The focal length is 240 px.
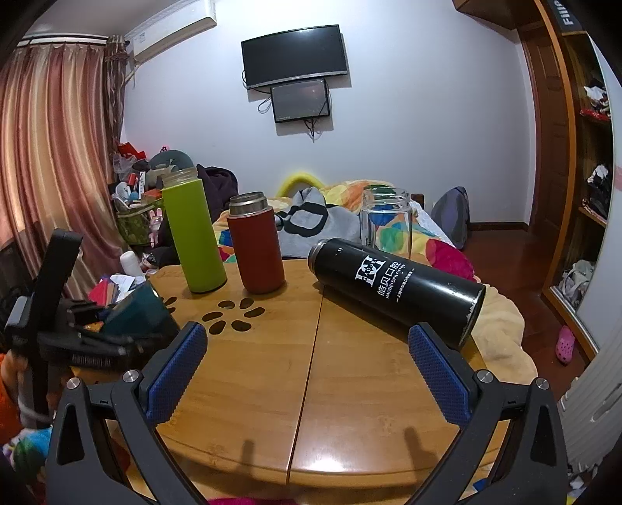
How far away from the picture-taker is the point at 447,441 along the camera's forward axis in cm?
10.8

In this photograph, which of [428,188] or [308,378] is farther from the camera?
[428,188]

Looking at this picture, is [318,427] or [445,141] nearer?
[318,427]

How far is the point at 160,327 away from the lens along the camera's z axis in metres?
0.193

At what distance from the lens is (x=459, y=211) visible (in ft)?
4.798

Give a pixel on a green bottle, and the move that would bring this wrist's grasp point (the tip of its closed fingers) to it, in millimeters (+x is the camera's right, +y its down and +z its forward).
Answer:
(193, 237), offset (-158, -65, 180)

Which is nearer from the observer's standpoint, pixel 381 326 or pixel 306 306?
pixel 381 326

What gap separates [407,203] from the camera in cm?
27.0

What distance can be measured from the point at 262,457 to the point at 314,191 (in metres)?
0.697

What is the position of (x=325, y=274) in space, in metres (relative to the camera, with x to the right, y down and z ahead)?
(0.024, 0.020, 0.281)

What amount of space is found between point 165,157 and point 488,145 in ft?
8.946

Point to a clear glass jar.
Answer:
(385, 225)

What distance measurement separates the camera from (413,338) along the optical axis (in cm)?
10.3

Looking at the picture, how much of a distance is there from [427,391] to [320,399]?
8.6 centimetres

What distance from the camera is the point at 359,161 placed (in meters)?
1.664

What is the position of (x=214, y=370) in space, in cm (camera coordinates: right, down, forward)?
(-8.7, 10.6, 19.8)

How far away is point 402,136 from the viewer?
152.0cm

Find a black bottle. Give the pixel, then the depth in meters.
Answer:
(397, 288), 0.204 meters

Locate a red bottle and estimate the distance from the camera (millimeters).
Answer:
(255, 249), 294 millimeters

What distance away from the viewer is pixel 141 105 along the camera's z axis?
1.517m

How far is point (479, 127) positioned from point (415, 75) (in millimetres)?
669
